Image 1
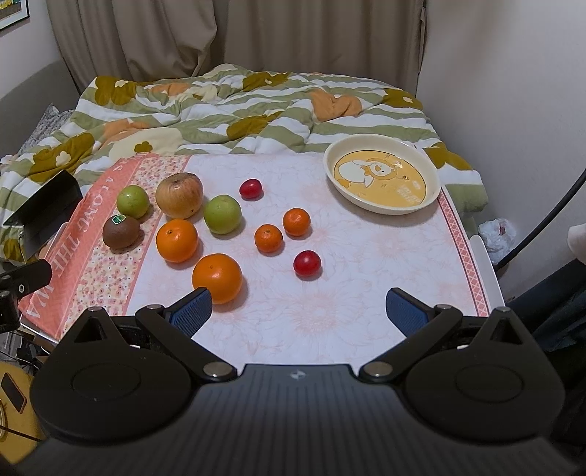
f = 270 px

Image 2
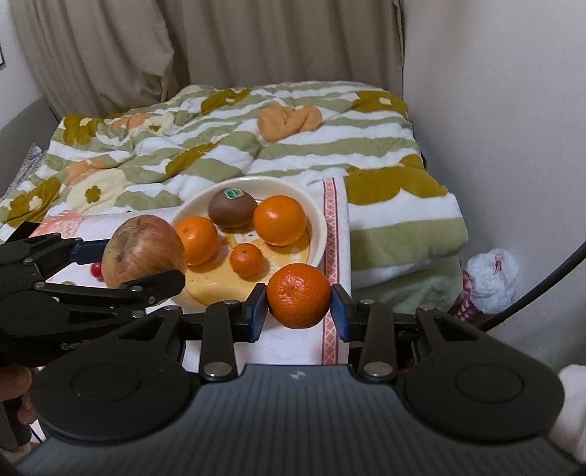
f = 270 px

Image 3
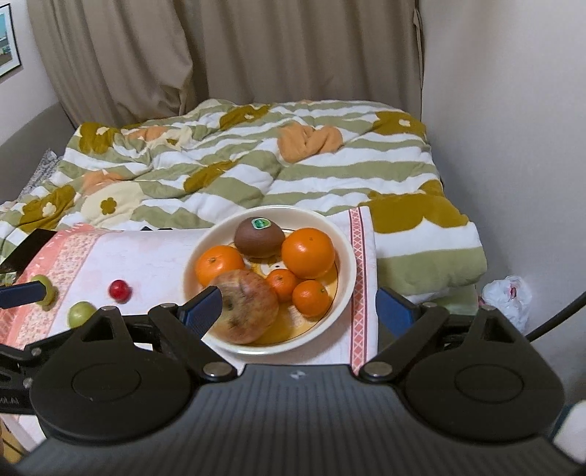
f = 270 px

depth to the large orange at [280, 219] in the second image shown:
0.29 m
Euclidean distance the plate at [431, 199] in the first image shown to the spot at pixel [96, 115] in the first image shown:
1.31 m
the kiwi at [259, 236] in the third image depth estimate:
0.32 m
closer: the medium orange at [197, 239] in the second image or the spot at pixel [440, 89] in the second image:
the medium orange at [197, 239] in the second image
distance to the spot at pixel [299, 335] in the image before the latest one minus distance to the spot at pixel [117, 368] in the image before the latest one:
0.20 m
